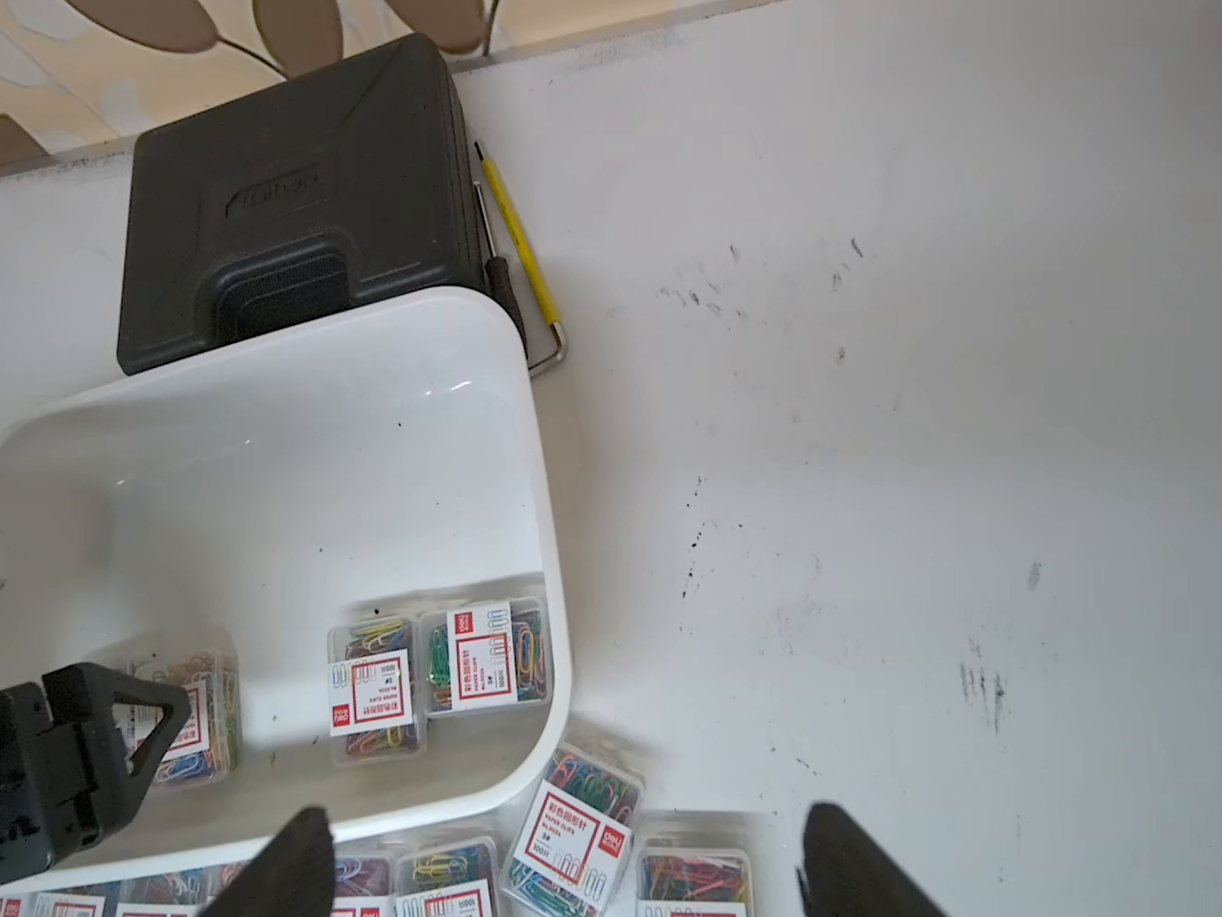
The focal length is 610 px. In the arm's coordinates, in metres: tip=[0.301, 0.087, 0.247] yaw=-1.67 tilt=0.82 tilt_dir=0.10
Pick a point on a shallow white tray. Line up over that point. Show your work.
Shallow white tray: at (299, 482)
Where the gripper would land: (657, 768)
Offset right in the image ~ -0.224 m
Offset up in the image ~ 0.157 m
Image right, in the arm's axes = (cos(yaw), sin(yaw)) = (cos(-1.67), sin(-1.67)) = (-0.099, -0.995)
Image up, in the arm's axes = (-sin(yaw), cos(yaw)) = (0.995, -0.099)
Move = offset right * image right + offset up * image up = -0.224 * (-0.099, -0.995) + 0.157 * (0.995, -0.099) = (0.178, 0.207) m
Goal = tip + move = (0.301, 0.087) + (0.178, 0.207) = (0.479, 0.294) m
Distance to move = sqrt(0.178**2 + 0.207**2) = 0.273 m
Already lined up (within 0.02 m)? 0.273 >= 0.02, so no
